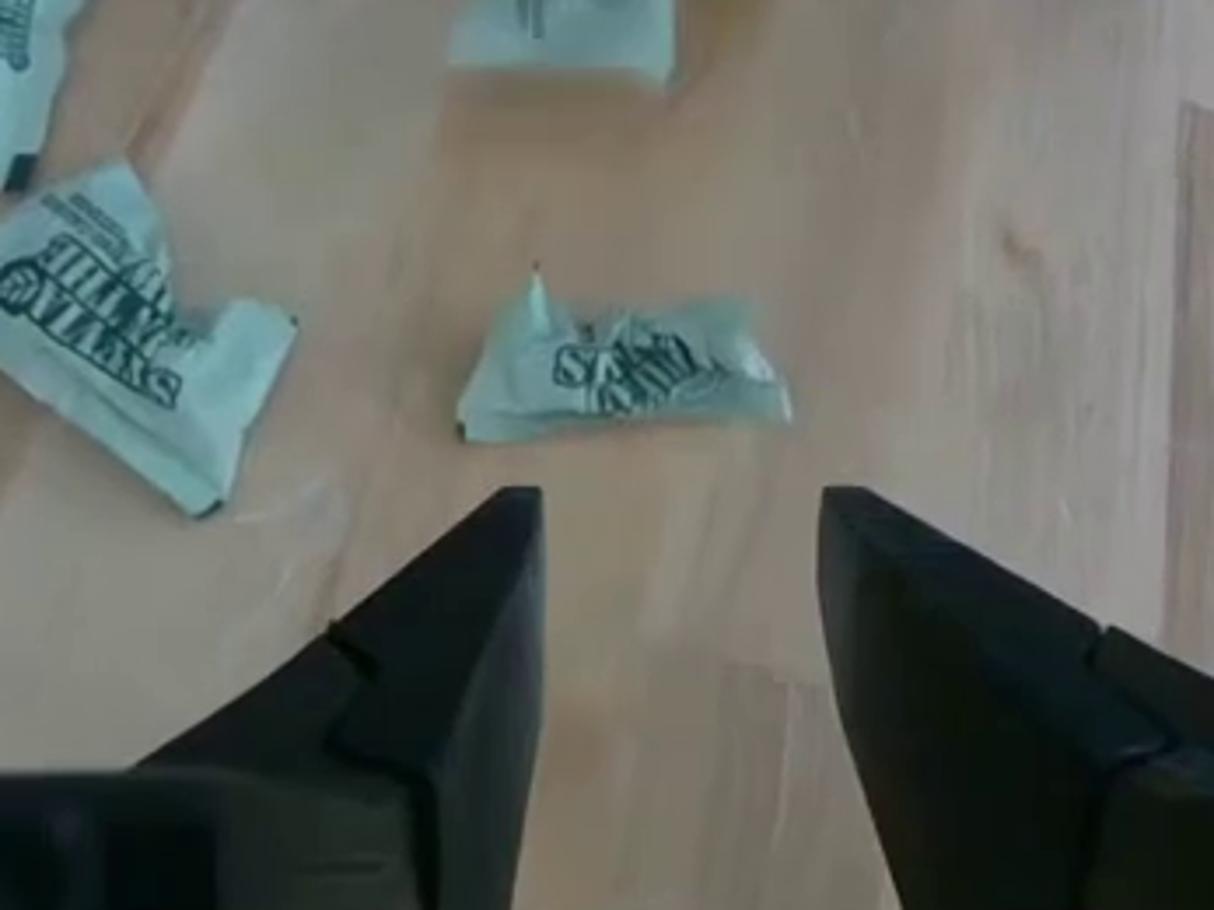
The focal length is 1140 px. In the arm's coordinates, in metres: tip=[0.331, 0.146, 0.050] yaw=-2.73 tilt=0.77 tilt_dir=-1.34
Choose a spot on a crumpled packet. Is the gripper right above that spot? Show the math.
Crumpled packet: at (624, 376)
Where the gripper would land: (599, 642)
Error right in the picture ≈ 0.003 m
Error up in the picture ≈ 0.040 m
Picture right, in the arm's axes = (cos(yaw), sin(yaw)) = (cos(-2.73), sin(-2.73)) = (-0.916, -0.400)
Picture up, in the arm's axes = (-sin(yaw), cos(yaw)) = (0.400, -0.916)
Move = error right · picture right + error up · picture up = 0.003 · (-0.916, -0.400) + 0.040 · (0.400, -0.916) = (0.013, -0.038) m
New position = tip + move = (0.331, 0.146) + (0.013, -0.038) = (0.344, 0.108) m
Distance to move = √(0.013² + (-0.038)²) = 0.040 m
Lined up (within 0.02 m)? 0.040 ≥ 0.02, so no
